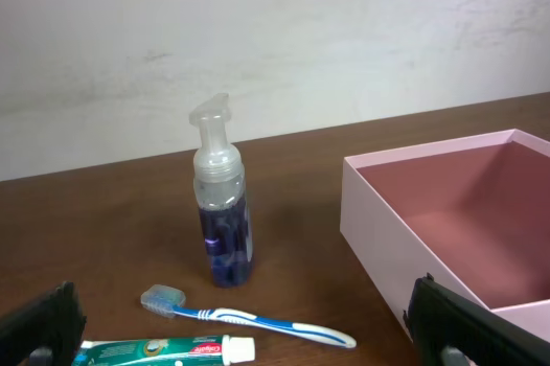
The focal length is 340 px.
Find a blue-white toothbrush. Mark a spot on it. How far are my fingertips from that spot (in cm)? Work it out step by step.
Where the fingertips would meet: pixel (244, 298), depth ≈ 9.5 cm
Blue-white toothbrush: pixel (161, 299), depth ≈ 30.9 cm
Ahead = object depth − fingertip depth = 30.9 − 9.5 = 21.4 cm
Right of the fingertips ≈ -7.8 cm
Down from the fingertips ≈ 7.7 cm
Distance = √(ahead² + right² + down²) = √(21.4² + (-7.8)² + 7.7²) = 24.0 cm
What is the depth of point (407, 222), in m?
0.382
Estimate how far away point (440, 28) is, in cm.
59.5
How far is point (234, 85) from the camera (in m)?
0.587
